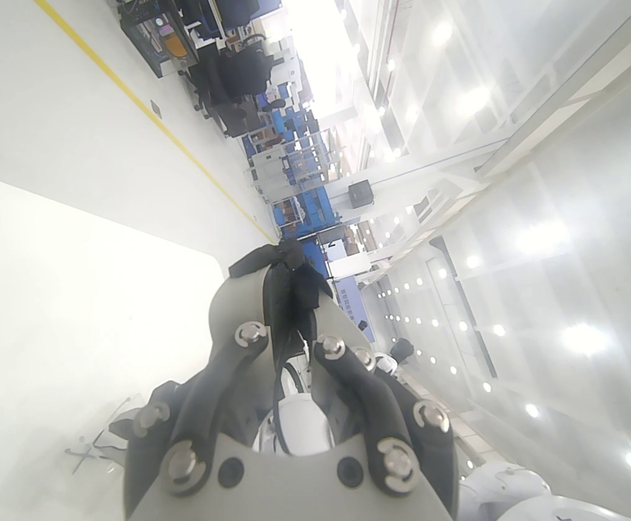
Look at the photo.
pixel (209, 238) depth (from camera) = 253.8 cm
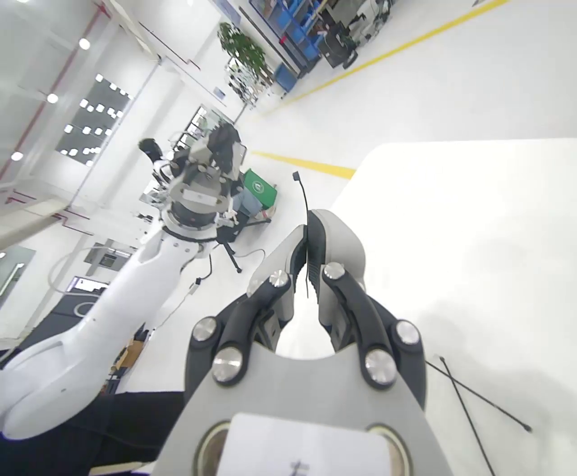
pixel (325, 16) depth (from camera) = 302.1 cm
